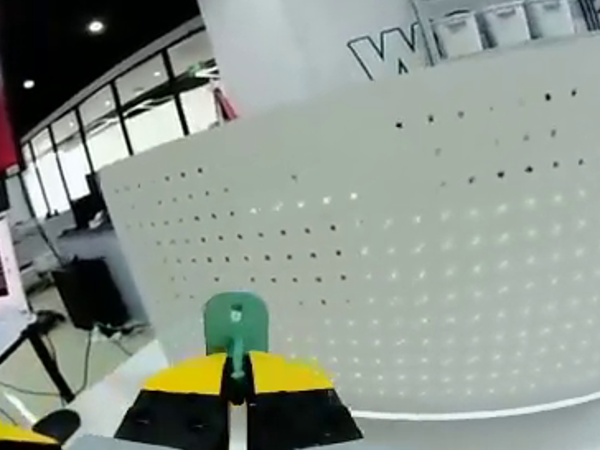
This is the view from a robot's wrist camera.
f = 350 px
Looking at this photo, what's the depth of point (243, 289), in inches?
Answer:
Roughly 15.3 in
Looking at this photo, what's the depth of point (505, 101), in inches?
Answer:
Roughly 8.7 in
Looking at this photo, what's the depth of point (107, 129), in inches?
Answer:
Roughly 166.6 in
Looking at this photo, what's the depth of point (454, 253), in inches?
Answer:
Roughly 11.1 in
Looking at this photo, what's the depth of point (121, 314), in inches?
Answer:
Roughly 94.3 in
